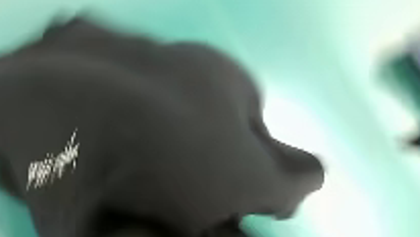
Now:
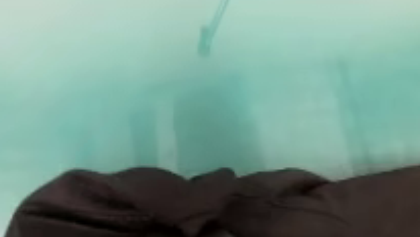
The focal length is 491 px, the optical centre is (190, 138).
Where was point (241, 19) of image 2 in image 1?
out of view
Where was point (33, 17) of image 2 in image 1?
out of view
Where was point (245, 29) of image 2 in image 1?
out of view
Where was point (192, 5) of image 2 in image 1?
out of view
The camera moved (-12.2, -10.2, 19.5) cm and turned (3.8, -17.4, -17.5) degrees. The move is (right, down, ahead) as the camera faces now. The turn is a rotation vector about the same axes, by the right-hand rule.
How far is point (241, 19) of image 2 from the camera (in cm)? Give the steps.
In image 1: out of view, so can't triangulate
Depth ≈ 34.3 cm
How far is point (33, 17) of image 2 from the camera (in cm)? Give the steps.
In image 1: out of view, so can't triangulate
Depth ≈ 32.4 cm
